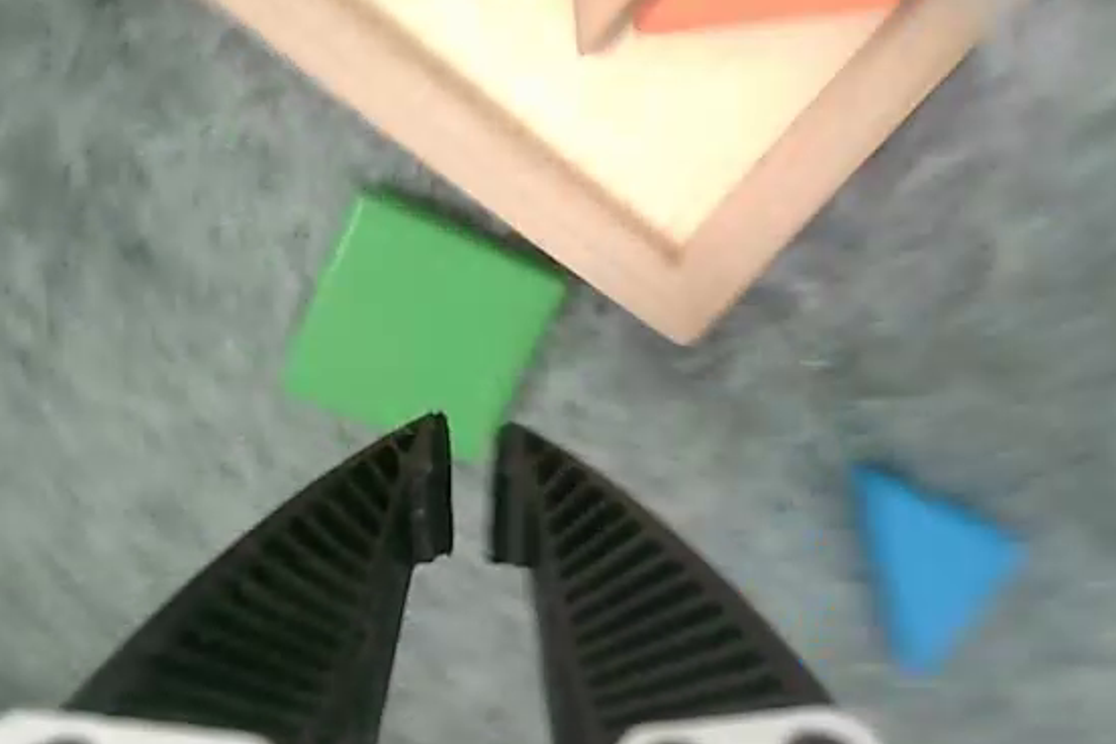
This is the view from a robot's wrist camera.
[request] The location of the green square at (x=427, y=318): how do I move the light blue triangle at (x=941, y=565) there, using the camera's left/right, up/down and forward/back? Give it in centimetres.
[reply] Left 9.2 cm, up 4.5 cm, back 2.1 cm.
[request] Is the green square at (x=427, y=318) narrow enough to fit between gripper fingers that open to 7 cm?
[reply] Yes.
